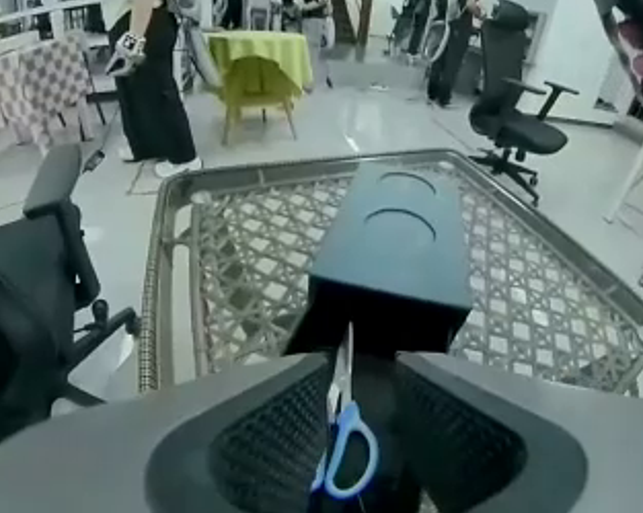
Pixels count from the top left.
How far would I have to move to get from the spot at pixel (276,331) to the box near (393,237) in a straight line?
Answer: Around 0.16 m, point to point.
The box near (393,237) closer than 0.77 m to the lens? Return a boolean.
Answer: true
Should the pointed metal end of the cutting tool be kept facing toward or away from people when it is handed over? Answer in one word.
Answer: Away
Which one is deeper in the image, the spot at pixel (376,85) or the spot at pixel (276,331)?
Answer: The spot at pixel (376,85), it's more distant.
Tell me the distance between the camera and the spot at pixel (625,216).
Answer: Looks like 1.59 m.
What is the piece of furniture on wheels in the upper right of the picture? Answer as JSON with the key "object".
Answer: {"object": "office chair"}
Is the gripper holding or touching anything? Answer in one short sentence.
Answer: A pair of scissors with blue handles is between the gripper's jaws.
